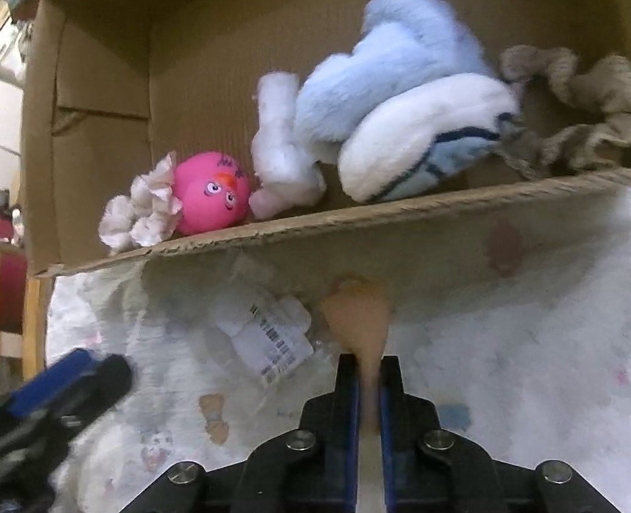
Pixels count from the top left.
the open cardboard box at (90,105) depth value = 19.8 cm.
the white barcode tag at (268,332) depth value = 17.2 cm.
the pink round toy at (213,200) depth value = 17.2 cm.
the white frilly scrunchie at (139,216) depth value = 18.7 cm.
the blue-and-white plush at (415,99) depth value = 9.4 cm.
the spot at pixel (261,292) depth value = 18.0 cm.
